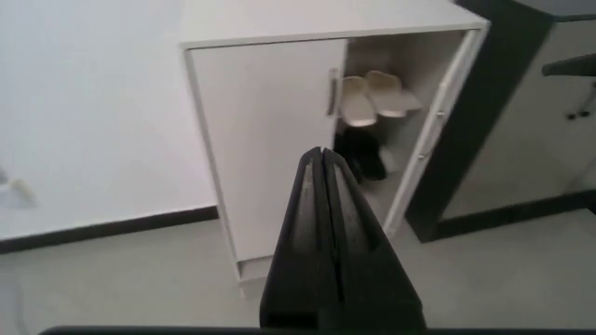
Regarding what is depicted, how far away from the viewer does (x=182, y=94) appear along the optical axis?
0.75 metres

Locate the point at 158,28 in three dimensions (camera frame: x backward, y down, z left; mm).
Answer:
(-638, -299, 290)

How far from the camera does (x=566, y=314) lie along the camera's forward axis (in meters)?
0.96

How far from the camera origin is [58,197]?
0.89m

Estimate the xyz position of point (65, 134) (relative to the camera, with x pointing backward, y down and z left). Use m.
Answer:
(-0.755, -0.091, 0.575)

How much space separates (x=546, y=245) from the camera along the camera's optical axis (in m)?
1.10

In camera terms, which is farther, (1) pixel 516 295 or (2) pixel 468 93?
(1) pixel 516 295

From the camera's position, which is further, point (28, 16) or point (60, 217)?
point (60, 217)

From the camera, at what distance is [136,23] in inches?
24.63

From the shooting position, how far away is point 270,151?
1.904ft

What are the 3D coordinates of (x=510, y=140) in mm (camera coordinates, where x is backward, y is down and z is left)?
(-755, -75, -532)

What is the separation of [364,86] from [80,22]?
59.5 cm

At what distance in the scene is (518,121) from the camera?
70.9 cm

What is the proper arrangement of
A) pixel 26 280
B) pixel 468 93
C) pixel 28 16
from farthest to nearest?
pixel 26 280
pixel 468 93
pixel 28 16

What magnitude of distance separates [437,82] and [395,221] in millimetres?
417

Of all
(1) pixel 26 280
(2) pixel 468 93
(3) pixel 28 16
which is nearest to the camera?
(3) pixel 28 16

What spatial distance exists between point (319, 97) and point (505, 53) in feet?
1.44

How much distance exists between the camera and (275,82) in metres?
0.48

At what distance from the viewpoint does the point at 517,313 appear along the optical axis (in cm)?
95.4

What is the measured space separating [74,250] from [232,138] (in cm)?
83.3

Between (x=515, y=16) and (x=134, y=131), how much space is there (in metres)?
0.91

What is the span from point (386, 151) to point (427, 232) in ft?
1.10

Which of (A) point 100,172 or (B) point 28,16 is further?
(A) point 100,172
